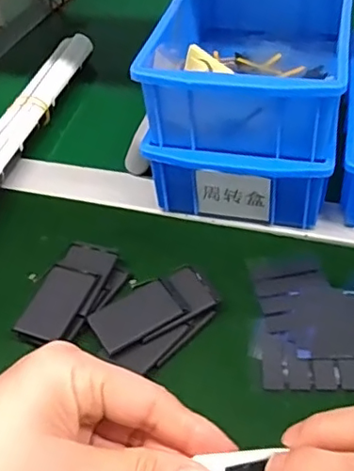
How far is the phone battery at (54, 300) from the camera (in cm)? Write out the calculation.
Opposite edges: (77, 271), (32, 340)
True size ≈ 5.3 cm
Size in the image = √((77 - 32)² + (340 - 271)²) = 82 px
Focal length ≈ 580 px
Depth = focal length × true size / size in the image = 580 × 5.3 / 82 = 37.5 cm
